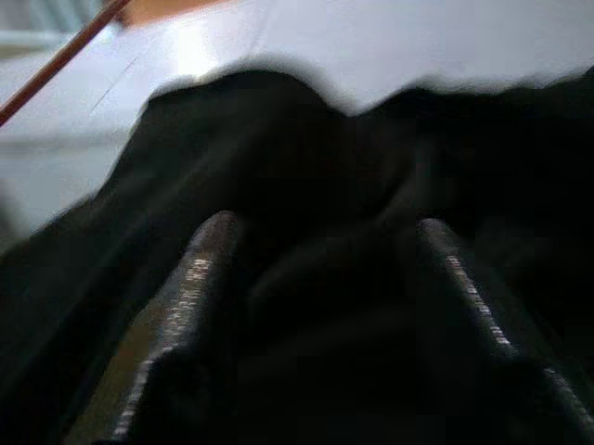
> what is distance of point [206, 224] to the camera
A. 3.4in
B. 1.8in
A
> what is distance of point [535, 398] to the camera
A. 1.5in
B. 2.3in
B
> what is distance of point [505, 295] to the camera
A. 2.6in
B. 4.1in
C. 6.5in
A
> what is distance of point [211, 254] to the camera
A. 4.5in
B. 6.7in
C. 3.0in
C
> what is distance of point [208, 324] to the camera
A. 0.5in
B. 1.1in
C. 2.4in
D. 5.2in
C
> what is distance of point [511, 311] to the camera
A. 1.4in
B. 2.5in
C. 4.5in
B
